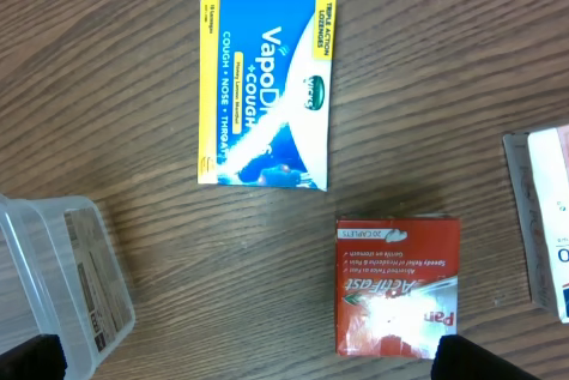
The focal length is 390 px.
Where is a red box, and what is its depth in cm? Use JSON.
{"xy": [397, 252], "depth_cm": 22.8}
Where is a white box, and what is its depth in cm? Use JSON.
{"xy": [567, 160], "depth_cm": 20.2}
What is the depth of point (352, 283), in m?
0.235
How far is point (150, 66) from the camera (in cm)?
27.3
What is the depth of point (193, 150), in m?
0.276
